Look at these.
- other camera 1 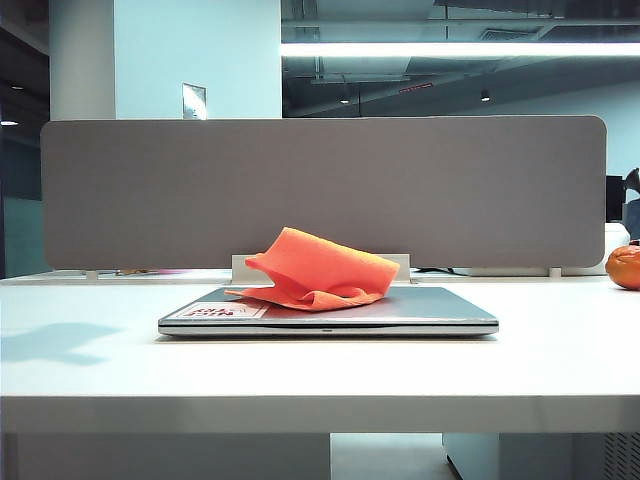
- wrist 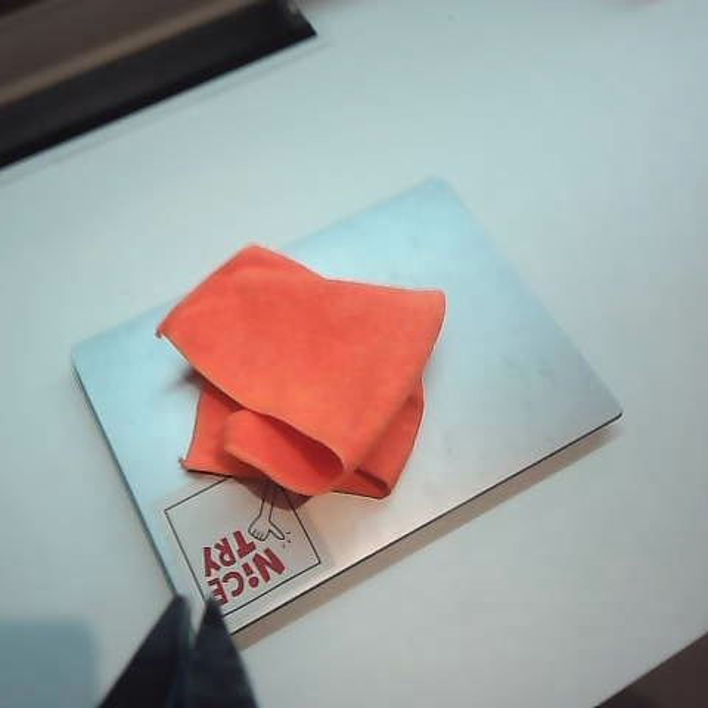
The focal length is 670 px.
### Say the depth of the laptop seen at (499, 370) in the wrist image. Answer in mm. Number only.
479

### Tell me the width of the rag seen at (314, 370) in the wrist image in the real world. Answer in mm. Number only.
176

